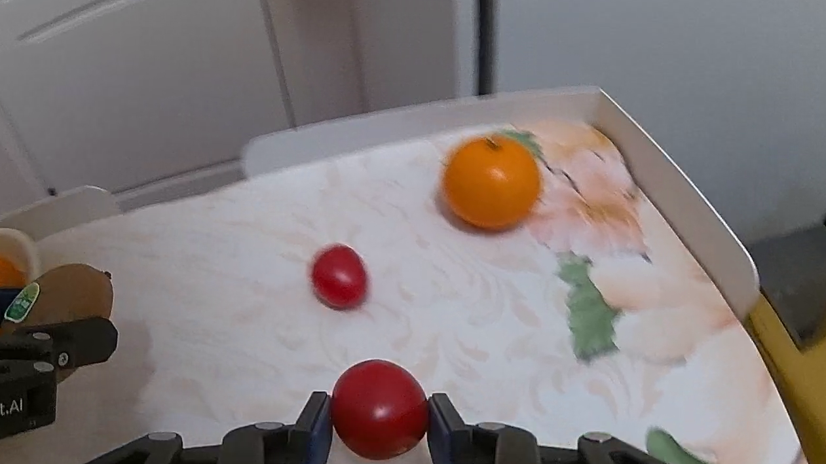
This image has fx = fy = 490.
1. Let's figure out how wide the loose orange is.
A. 60 mm
B. 109 mm
C. 196 mm
A
2. Need depth of the red cherry tomato from the camera.
A. 239 mm
B. 130 mm
B
3. what depth is the floral cloth at
A. 242 mm
B. 363 mm
A
